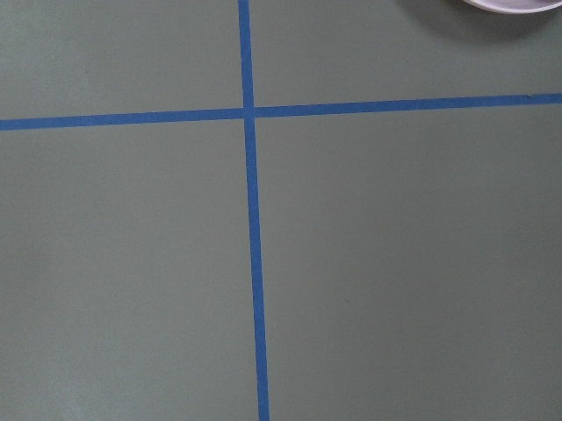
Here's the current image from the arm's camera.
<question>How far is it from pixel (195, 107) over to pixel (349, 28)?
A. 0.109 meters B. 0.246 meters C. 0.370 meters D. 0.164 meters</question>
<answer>D. 0.164 meters</answer>
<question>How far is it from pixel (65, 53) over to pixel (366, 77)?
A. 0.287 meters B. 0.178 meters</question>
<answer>A. 0.287 meters</answer>
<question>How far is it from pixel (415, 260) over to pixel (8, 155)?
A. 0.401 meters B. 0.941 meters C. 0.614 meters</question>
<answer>A. 0.401 meters</answer>
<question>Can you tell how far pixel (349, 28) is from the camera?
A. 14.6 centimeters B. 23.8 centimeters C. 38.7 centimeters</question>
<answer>C. 38.7 centimeters</answer>
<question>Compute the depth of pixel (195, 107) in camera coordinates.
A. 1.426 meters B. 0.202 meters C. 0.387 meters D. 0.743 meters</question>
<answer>C. 0.387 meters</answer>
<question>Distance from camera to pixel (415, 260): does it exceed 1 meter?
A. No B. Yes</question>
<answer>A. No</answer>
